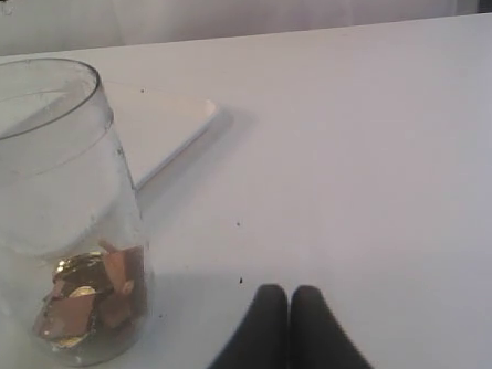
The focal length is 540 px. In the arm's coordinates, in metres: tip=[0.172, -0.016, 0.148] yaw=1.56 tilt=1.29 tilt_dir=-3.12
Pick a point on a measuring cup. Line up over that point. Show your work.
Measuring cup: pixel (33, 175)
Spot straight below the gripper: below the picture
Error right in the picture ≈ -0.102 m
Error up in the picture ≈ 0.107 m
Picture right, in the arm's axes = (cos(yaw), sin(yaw)) = (cos(1.56), sin(1.56)) = (0.011, 1.000)
Picture up, in the arm's axes = (-sin(yaw), cos(yaw)) = (-1.000, 0.011)
Move = error right × picture right + error up × picture up = -0.102 × (0.011, 1.000) + 0.107 × (-1.000, 0.011) = (-0.108, -0.101) m
Target = tip + move = (0.172, -0.016) + (-0.108, -0.101) = (0.064, -0.117) m
Length of the move = √((-0.108)² + (-0.101)²) = 0.148 m
Lined up to begin with (within 0.02 m)? 0.148 ≥ 0.02, so no
